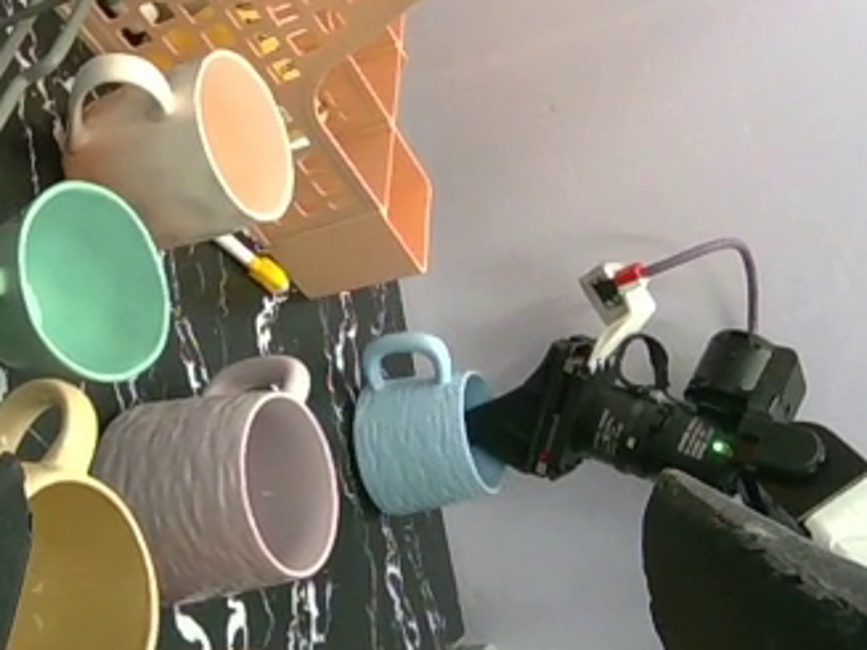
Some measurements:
If the picture were gradually cropped from its left side, which of the grey-green mug @ [62, 295] or the lilac mug @ [221, 470] would survive longer?
The lilac mug

Suppose the lilac mug @ [221, 470] is dragged straight away from the grey-green mug @ [62, 295]. Which way does it move in the camera's view, left or right?
Right

If objects were handed over in order from the top of the image to the bottom, which of the grey-green mug @ [62, 295] or the lilac mug @ [221, 470] would be handed over first?
The grey-green mug

